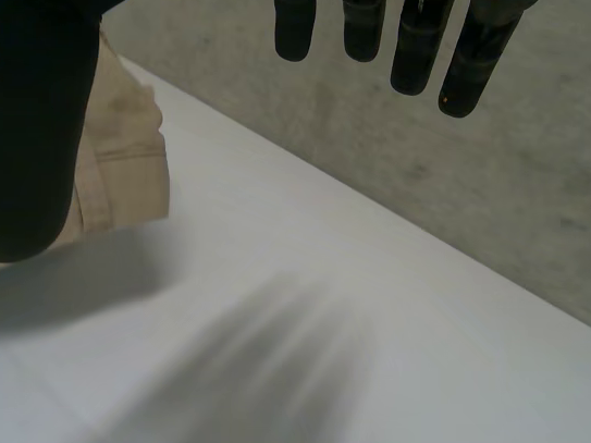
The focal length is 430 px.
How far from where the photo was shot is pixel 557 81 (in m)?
0.541

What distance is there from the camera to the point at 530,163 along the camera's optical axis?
1.896 ft

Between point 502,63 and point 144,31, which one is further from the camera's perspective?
point 144,31

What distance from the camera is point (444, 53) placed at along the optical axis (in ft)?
1.910

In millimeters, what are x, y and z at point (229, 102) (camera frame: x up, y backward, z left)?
(208, -742, 116)

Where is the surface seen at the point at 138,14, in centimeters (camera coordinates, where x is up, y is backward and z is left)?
(38.6, -77.6, 29.2)

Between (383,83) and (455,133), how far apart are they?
0.125 m

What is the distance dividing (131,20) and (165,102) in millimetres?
243

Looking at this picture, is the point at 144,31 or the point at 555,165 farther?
the point at 144,31

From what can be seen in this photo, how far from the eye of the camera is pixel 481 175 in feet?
1.989

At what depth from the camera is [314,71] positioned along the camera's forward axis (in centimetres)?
66.6

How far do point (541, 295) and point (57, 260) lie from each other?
0.615 m

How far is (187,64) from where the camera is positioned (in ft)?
2.487

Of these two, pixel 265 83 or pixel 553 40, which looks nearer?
pixel 553 40

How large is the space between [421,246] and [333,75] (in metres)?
0.288

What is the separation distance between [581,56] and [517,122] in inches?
3.94

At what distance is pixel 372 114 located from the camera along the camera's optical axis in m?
0.646

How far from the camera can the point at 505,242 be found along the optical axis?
61.7 centimetres

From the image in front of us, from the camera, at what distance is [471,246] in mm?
637

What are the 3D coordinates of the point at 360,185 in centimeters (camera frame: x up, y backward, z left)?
(5.7, -68.0, -10.2)

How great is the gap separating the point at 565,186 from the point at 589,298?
0.160 m
